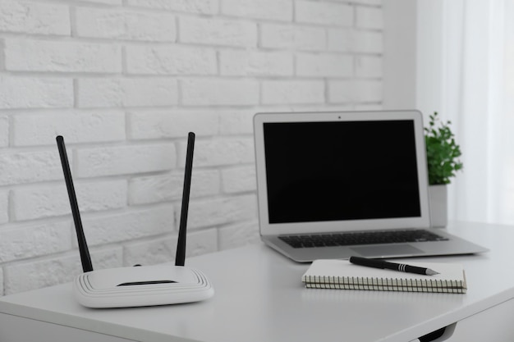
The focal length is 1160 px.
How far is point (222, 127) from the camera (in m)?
2.10
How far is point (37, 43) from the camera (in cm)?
176.5
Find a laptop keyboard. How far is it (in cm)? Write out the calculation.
Pixel: (360, 239)
Edge pixels: (280, 239), (447, 239)
Span in the image = 447 - 280 = 167 px
Real span ≈ 27.7 cm
Distance from the camera = focal length * real span / span in the image = 1160 * 27.7 / 167 = 192.4 cm
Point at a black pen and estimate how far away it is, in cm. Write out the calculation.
Pixel: (391, 266)
Edge pixels: (349, 259), (438, 273)
Span in the image = sqrt((438 - 349)^2 + (273 - 259)^2) = 90 px
Real span ≈ 12.9 cm
Distance from the camera = focal length * real span / span in the image = 1160 * 12.9 / 90 = 166.3 cm
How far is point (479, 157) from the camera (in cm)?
237.7
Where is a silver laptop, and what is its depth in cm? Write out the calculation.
Pixel: (347, 186)
Edge pixels: (255, 155), (485, 248)
Span in the image = sqrt((485 - 255)^2 + (248 - 155)^2) = 248 px
Real span ≈ 42.2 cm
Distance from the camera = focal length * real span / span in the image = 1160 * 42.2 / 248 = 197.4 cm
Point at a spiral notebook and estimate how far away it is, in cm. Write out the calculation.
Pixel: (383, 277)
Edge pixels: (303, 275), (464, 280)
Span in the image = sqrt((464 - 303)^2 + (280 - 275)^2) = 161 px
Real span ≈ 22.4 cm
Distance from the camera = focal length * real span / span in the image = 1160 * 22.4 / 161 = 161.4 cm
